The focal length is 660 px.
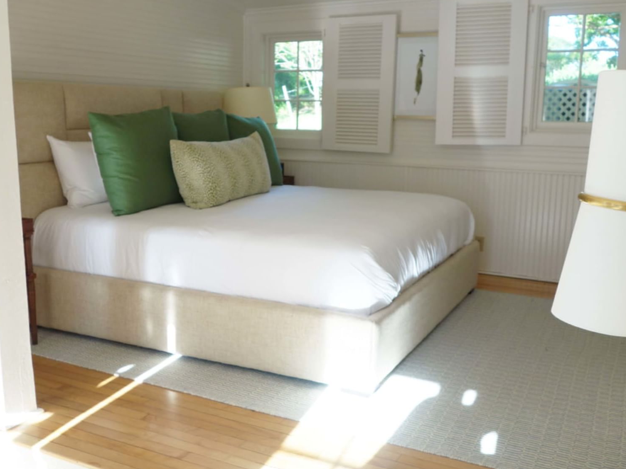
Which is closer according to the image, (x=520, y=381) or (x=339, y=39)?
(x=520, y=381)

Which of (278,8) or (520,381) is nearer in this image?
(520,381)

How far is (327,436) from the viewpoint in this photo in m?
2.44

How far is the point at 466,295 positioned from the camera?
4.28 meters

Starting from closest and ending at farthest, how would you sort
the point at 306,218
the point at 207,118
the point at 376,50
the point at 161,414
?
the point at 161,414 → the point at 306,218 → the point at 207,118 → the point at 376,50

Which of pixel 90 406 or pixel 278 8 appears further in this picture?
pixel 278 8

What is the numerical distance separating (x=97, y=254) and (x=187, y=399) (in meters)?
0.96

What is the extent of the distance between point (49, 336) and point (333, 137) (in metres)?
2.87

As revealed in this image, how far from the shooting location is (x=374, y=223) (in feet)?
10.3

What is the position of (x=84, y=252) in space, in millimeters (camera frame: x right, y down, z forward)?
(-1151, 90, 3288)

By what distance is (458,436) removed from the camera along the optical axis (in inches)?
96.7

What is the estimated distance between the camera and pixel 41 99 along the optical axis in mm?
3575

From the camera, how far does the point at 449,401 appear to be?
276 centimetres

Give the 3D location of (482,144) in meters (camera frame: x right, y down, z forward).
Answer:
(1.26, -0.67, 4.90)

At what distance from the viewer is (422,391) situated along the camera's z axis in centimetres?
285

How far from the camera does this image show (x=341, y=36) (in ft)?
17.3

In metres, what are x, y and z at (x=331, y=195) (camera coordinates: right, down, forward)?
(0.12, -0.24, 4.09)

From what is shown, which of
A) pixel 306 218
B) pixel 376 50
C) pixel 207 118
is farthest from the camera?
pixel 376 50

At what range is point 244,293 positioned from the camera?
2.92m

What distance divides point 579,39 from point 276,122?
7.69 feet

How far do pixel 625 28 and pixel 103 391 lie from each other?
400 cm

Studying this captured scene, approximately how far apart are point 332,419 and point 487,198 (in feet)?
9.55

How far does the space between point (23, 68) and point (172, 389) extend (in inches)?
83.6
